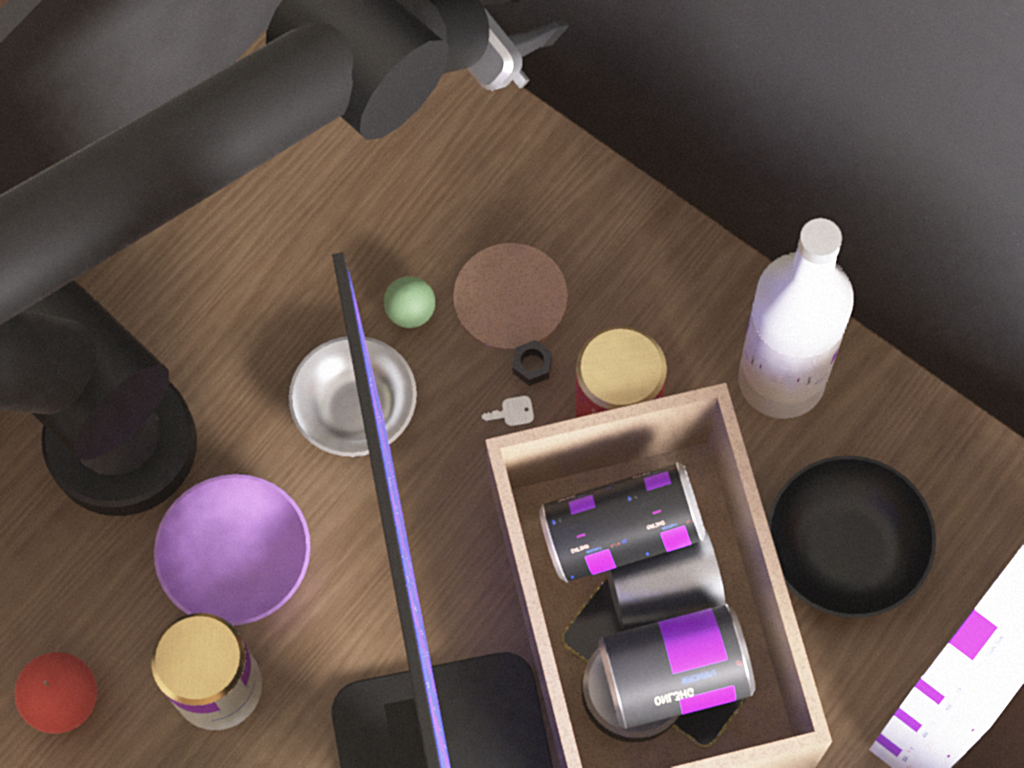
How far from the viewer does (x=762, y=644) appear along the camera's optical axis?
1.80 m

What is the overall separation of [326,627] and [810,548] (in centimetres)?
41.2

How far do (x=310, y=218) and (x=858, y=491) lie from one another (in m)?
0.54

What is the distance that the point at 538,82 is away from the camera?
7.047ft

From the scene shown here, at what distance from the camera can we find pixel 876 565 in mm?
1822

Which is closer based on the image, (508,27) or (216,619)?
(216,619)

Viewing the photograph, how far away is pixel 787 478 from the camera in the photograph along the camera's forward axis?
6.082 ft

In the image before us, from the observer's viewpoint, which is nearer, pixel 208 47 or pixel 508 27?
pixel 208 47

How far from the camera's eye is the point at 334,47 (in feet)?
5.39

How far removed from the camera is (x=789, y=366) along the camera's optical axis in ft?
5.75

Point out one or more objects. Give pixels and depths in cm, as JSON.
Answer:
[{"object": "can", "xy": [618, 371], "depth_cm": 177.3}, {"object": "bowl", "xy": [852, 536], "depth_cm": 183.1}]

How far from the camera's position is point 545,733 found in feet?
5.82

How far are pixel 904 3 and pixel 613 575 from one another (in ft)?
1.67

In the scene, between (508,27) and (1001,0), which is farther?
(508,27)

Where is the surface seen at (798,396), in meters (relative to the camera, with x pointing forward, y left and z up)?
(1.820, -0.240, -0.010)

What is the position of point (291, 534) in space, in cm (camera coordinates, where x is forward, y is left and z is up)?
(183.3, 18.6, -12.7)

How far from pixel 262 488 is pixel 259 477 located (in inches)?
1.12

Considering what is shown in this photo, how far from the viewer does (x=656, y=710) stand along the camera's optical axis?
1.68 metres
